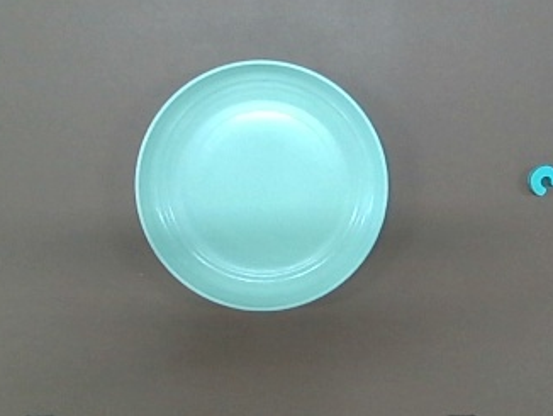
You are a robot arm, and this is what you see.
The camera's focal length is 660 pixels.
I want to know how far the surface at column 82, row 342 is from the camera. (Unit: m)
0.563 metres.
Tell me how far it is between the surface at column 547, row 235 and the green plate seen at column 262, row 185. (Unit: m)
0.241 metres.
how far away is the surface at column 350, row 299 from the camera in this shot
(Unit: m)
0.554 metres.
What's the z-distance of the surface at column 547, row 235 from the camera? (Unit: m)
0.543 metres.
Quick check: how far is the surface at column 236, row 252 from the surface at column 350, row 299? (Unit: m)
0.104 metres.
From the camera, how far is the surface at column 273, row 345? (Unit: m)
0.561 metres.
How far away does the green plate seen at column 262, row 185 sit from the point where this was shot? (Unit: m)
0.535 metres.
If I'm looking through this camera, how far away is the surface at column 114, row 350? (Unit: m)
0.564 metres.
